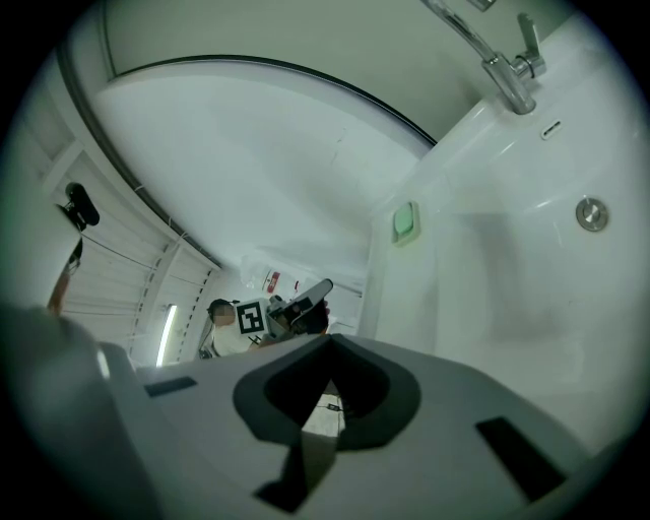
**Checking: how far is pixel (415, 333) from my camera right now?**
Close to 237 millimetres.

**How much extra depth does the dish at (405, 222) have over pixel (429, 291)?**
103 millimetres.

**Is pixel (304, 151) more distant from the camera than 200 millimetres?**
Yes.

